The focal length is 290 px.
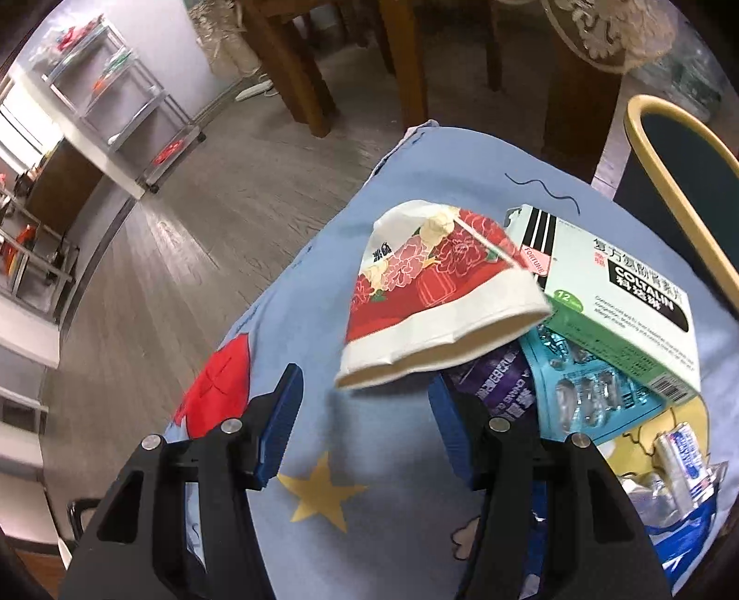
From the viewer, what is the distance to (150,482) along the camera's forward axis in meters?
0.05

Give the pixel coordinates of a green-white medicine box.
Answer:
(616,295)

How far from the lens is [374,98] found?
0.67 meters

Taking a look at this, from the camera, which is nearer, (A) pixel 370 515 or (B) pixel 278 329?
(A) pixel 370 515

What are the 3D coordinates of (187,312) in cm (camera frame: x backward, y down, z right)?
(-55.2, 2.8, -41.1)

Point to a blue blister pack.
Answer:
(588, 397)

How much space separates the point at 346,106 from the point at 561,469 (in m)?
0.88

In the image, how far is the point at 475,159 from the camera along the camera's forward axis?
0.18 m

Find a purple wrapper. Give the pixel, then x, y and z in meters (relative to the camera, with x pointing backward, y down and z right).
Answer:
(500,379), at (-0.106, 0.032, 0.054)

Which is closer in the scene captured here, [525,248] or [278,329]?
[525,248]

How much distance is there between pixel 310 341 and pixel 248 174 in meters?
0.70

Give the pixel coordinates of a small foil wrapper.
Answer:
(681, 462)

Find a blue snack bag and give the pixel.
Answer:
(685, 541)

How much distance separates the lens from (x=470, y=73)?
24.34 inches

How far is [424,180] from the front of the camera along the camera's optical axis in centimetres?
18.0

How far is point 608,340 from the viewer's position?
3.31 inches

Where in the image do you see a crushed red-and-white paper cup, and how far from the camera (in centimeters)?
(430, 295), 10.7 centimeters

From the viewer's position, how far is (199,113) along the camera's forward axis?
98.2 cm

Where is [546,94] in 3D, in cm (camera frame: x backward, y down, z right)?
(-51.1, -55.7, 48.0)

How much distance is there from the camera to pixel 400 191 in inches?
7.21

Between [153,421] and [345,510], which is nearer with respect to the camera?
[345,510]

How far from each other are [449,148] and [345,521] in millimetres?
256

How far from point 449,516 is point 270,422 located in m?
0.10
